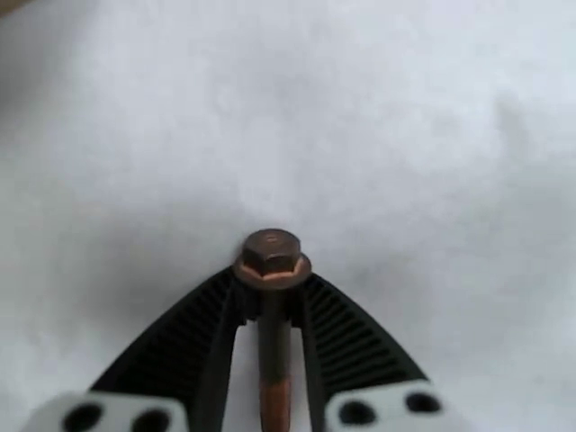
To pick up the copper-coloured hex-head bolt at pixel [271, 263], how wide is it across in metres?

0.02

